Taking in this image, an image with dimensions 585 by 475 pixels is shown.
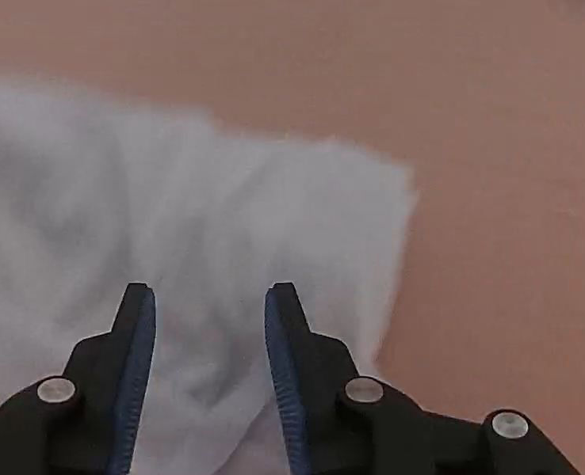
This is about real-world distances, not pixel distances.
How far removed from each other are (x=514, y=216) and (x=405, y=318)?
0.062 metres

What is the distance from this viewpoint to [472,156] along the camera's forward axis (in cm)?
19.3

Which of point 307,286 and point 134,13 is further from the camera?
point 134,13

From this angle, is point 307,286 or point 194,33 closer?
point 307,286

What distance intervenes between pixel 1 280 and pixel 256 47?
0.153m

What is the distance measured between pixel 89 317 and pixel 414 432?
0.125m

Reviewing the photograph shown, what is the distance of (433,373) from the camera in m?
0.162

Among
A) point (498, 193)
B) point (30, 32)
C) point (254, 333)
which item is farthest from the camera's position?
point (30, 32)

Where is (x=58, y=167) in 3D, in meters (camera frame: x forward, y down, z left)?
(0.181, -0.027, 0.095)

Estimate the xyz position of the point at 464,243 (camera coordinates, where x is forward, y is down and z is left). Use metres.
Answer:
(0.179, 0.004, -0.066)

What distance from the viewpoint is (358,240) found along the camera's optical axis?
16.8 cm

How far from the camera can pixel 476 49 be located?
21.5 cm

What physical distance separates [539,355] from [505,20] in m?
0.167

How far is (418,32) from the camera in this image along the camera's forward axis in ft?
0.718

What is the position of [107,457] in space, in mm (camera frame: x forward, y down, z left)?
(67, 36, 27)

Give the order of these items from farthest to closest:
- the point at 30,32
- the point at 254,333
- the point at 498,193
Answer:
the point at 30,32 → the point at 498,193 → the point at 254,333

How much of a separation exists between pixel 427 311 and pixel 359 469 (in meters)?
0.103

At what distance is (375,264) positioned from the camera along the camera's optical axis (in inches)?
6.49

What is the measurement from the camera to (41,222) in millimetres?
176

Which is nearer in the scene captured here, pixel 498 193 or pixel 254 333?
pixel 254 333

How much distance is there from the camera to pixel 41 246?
173 millimetres

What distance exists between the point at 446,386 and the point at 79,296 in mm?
134

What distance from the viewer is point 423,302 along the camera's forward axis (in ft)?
0.561
